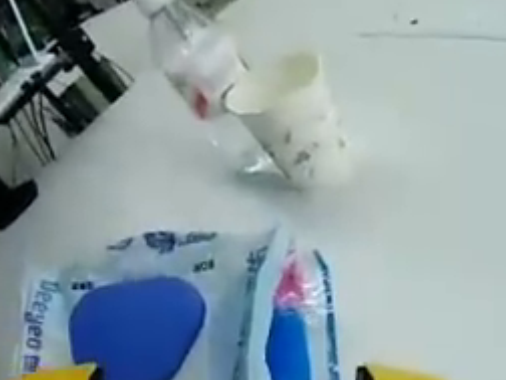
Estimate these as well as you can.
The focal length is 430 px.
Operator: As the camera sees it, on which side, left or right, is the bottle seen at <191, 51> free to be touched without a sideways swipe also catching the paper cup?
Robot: Left.
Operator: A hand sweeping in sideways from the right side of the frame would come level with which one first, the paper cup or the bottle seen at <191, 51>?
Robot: The paper cup.
